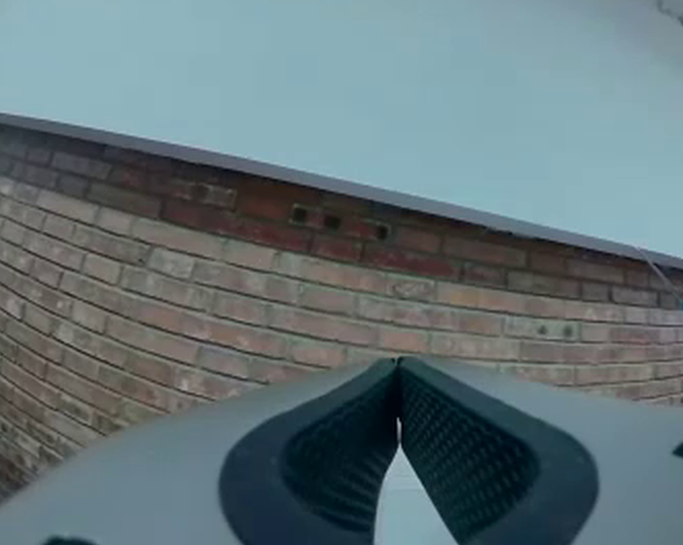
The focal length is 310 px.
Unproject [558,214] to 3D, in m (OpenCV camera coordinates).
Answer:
(0.489, -0.116, 0.592)

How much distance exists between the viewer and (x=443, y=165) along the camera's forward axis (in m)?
0.59

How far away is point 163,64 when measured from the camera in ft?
1.90

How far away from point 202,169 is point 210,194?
6.9cm

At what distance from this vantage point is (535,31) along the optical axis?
2.057 ft

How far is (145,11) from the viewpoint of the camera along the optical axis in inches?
23.04

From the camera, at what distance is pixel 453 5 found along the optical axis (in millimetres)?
621

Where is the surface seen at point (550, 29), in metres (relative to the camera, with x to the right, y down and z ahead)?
(0.626, -0.726, 0.631)

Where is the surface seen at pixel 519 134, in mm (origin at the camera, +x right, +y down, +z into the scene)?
(413, -314, 601)

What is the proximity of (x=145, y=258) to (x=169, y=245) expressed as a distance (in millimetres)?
68

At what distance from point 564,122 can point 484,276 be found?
0.46m

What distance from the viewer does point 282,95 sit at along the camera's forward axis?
0.58m

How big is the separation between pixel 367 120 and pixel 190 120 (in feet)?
1.21

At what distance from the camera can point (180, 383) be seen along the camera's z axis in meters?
0.67

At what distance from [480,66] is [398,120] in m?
0.29

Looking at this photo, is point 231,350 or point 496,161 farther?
point 231,350

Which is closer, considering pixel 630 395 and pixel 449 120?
pixel 449 120

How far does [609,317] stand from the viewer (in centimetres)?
71.6

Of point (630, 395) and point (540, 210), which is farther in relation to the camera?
point (630, 395)

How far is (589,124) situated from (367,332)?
800mm

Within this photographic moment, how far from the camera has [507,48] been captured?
0.62 m
